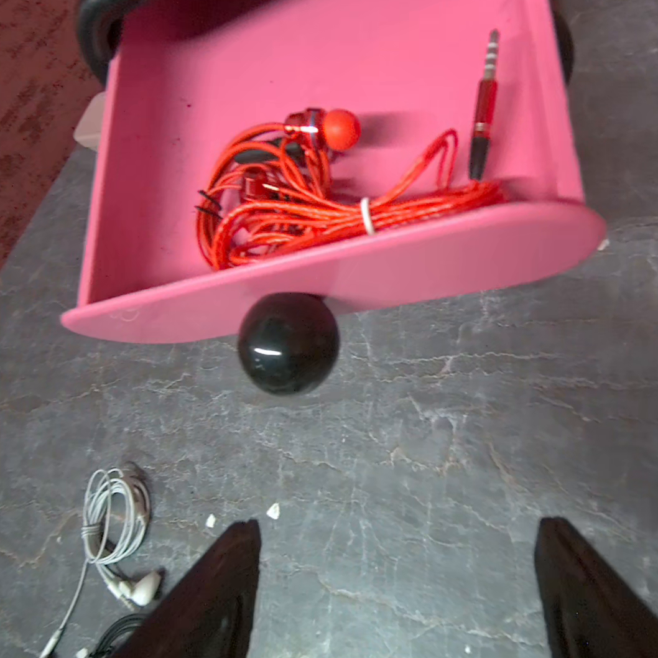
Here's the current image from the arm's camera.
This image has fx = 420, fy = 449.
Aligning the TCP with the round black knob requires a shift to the left.
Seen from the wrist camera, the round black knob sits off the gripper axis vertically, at 2.7 centimeters up.
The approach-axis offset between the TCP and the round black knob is 3.8 centimeters.
